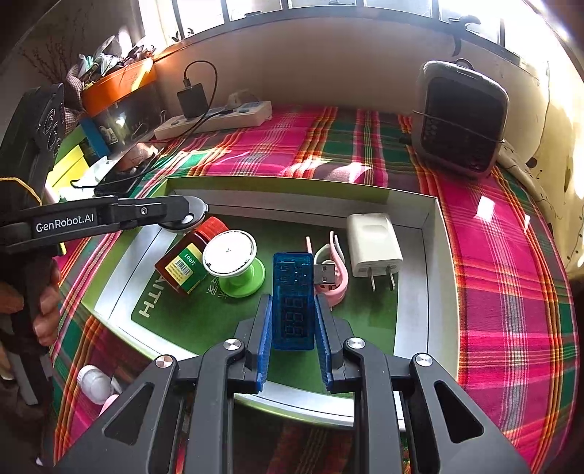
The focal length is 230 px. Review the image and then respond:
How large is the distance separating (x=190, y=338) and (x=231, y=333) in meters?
0.03

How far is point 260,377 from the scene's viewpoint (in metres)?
0.07

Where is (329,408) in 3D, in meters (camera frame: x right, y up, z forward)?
(0.021, -0.089, 0.097)

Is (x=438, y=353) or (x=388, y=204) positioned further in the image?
(x=388, y=204)

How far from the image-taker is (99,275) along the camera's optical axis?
0.13 m

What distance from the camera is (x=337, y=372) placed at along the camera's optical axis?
0.222 ft

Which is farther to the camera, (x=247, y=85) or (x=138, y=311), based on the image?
(x=247, y=85)

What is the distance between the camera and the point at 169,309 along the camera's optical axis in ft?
0.47

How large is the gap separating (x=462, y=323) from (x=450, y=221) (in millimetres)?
98

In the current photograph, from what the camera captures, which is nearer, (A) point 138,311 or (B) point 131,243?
(A) point 138,311

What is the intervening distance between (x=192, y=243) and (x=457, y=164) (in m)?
0.29

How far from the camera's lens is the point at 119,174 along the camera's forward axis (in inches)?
10.53

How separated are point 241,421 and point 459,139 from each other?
320mm

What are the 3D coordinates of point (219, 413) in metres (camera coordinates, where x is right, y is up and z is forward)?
(-0.019, -0.047, 0.047)

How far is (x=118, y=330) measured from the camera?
13.0 centimetres

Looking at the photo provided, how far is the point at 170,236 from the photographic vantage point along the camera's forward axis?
0.623 feet

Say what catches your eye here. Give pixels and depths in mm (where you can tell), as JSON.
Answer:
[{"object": "shallow green-and-white box", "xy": [292, 190], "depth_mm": 169}, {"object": "small white bottle", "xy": [95, 383]}, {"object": "grey fan heater", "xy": [460, 117], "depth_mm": 161}, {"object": "red-capped brown bottle", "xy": [183, 266], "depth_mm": 141}, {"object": "blue see-through USB tester", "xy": [293, 292]}, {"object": "white-topped green spool", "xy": [230, 255], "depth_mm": 128}]

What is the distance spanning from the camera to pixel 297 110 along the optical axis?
372mm
